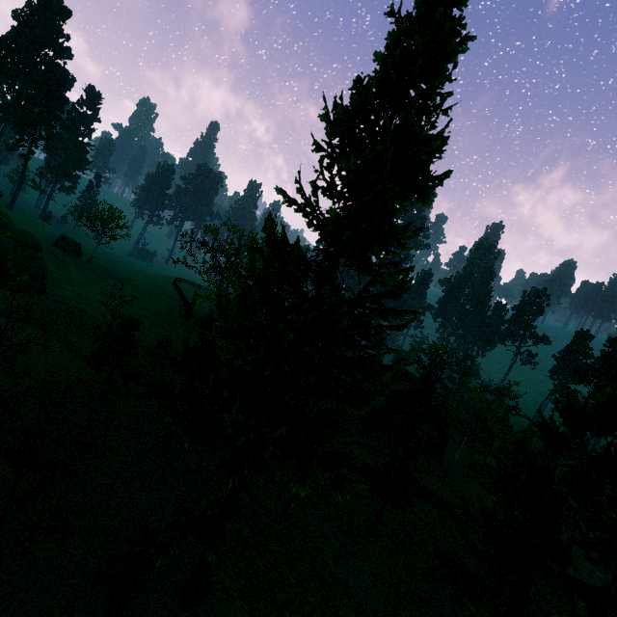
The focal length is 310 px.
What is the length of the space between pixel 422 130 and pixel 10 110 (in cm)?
8478

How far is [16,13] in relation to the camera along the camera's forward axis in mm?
57375

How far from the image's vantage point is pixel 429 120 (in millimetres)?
11469

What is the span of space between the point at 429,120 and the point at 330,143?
3732mm

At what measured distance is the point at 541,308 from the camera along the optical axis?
258 feet

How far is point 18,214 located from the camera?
206ft

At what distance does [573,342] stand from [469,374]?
2637cm

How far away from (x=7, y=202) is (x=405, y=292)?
92.2 meters

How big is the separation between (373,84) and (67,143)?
3548 inches

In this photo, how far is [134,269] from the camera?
70.9 meters

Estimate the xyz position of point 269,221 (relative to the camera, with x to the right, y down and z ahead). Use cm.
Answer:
(-133, -297, 1049)

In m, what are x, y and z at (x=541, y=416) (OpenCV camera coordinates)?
(10.40, 4.84, 13.78)

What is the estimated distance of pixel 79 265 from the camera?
149 ft

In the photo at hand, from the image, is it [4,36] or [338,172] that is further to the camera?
[4,36]

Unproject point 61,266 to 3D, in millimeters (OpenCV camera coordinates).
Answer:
(-32939, -5586, 41094)

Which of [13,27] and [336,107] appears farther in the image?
[13,27]

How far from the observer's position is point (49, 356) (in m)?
23.0

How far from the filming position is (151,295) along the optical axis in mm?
52125

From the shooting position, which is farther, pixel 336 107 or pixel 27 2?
pixel 27 2

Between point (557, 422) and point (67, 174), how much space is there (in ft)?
431

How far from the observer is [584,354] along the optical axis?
229 feet
